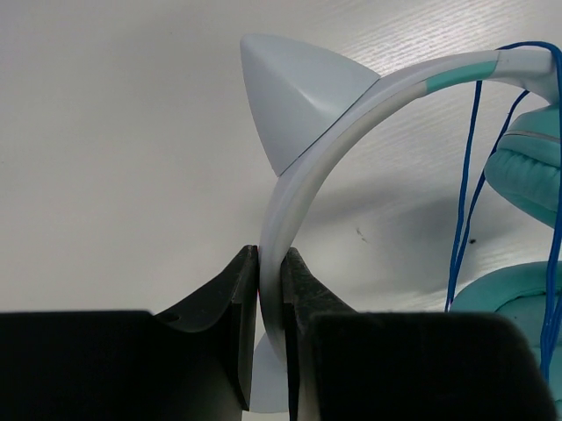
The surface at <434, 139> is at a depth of 24.9 centimetres.
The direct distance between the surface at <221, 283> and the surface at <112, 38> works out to 27.1 centimetres.
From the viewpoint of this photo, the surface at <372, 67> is 25.1 centimetres away.
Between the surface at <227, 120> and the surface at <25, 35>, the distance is 19.2 centimetres.
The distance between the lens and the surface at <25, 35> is 28.9 centimetres.
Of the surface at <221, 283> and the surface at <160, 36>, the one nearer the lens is the surface at <221, 283>.
